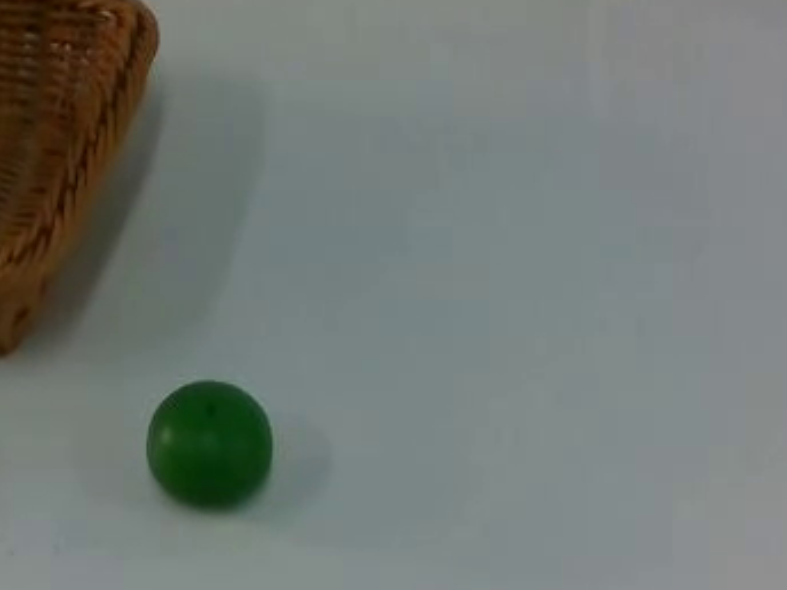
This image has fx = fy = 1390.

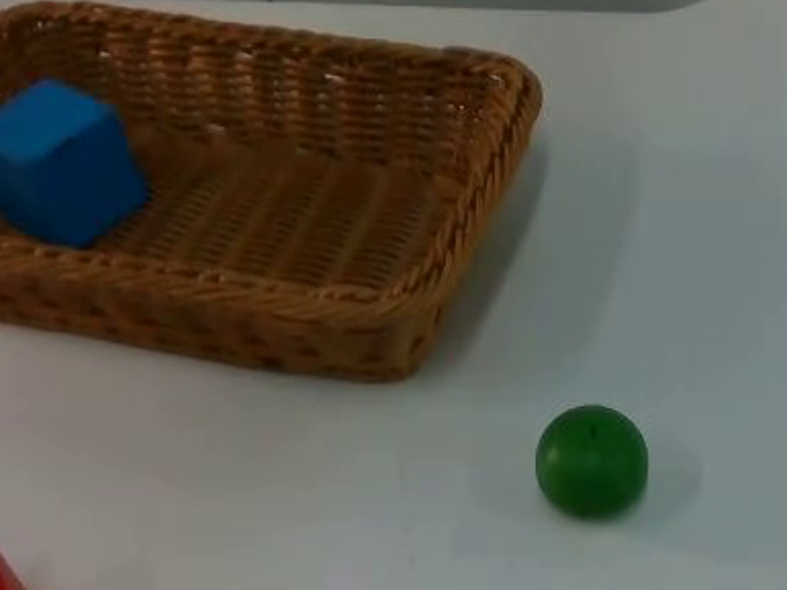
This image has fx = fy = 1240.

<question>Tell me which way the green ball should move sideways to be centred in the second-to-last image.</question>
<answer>Right.</answer>
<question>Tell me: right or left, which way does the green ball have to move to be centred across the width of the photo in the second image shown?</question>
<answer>Left.</answer>
